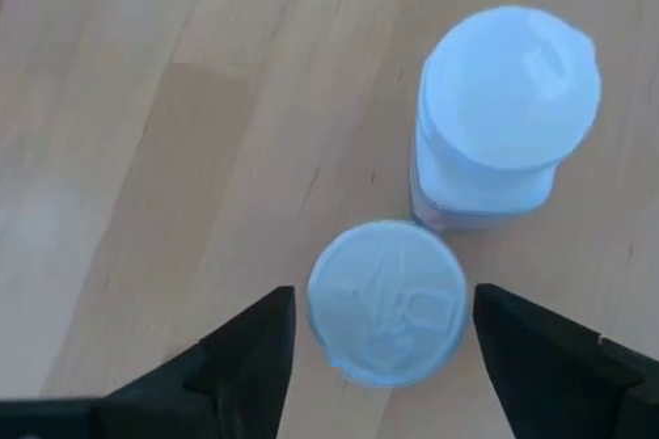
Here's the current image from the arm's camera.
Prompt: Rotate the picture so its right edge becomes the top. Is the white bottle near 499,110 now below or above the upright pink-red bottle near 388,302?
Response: above

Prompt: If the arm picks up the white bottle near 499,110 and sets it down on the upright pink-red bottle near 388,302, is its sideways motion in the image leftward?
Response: yes

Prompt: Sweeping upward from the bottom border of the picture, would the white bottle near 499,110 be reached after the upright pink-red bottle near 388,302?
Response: yes

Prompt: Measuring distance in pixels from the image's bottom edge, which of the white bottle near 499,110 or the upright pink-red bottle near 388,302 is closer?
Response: the upright pink-red bottle

